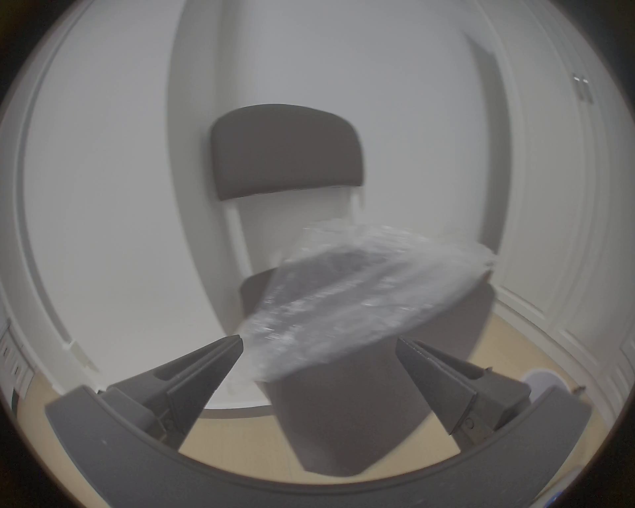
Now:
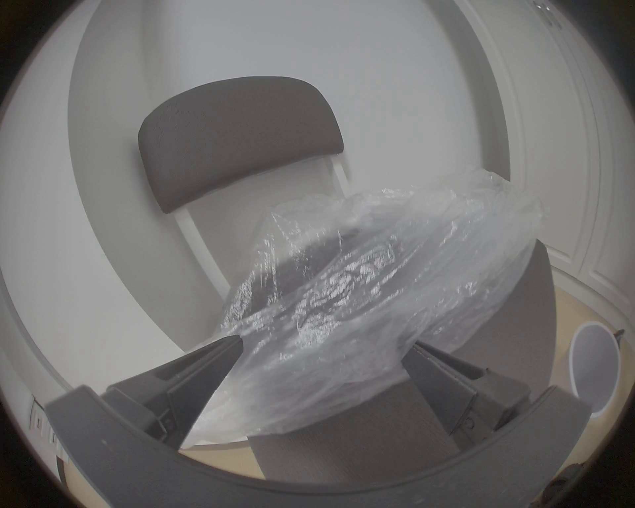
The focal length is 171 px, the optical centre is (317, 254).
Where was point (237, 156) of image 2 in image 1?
[284, 174]
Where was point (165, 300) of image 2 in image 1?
[209, 267]
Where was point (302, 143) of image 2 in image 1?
[333, 175]
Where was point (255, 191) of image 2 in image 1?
[286, 200]
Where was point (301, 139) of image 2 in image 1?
[333, 171]
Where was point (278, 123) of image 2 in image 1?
[319, 154]
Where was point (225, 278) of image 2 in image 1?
[250, 263]
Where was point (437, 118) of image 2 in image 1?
[449, 170]
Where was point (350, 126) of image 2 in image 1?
[373, 165]
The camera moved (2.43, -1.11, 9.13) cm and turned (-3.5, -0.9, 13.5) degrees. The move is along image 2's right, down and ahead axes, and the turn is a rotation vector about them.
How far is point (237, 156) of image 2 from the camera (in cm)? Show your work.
In image 1: (284, 174)
Lens distortion: too large to triangulate
Estimated depth ≈ 23.9 cm
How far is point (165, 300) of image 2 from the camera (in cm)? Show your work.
In image 1: (209, 267)
Lens distortion: too large to triangulate
Estimated depth ≈ 16.6 cm
